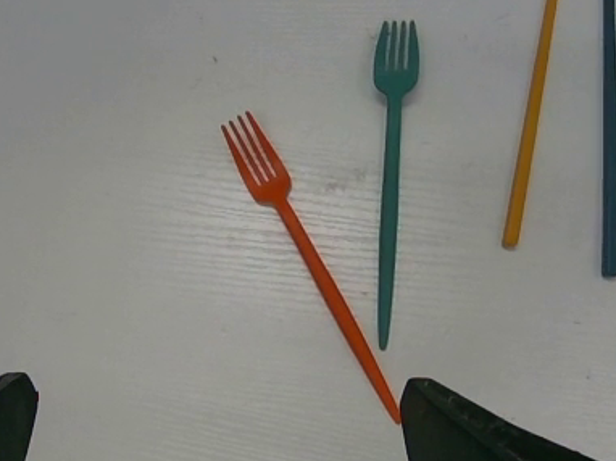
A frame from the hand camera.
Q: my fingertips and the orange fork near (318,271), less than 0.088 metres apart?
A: no
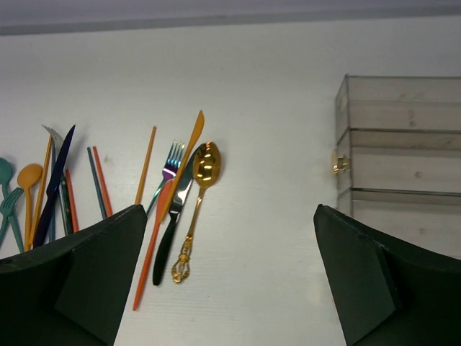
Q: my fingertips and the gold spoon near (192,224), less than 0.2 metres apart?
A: no
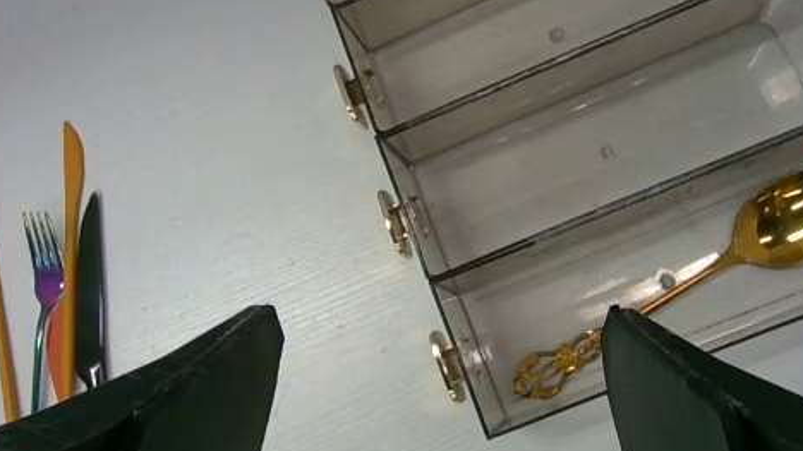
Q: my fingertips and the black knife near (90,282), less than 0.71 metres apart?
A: yes
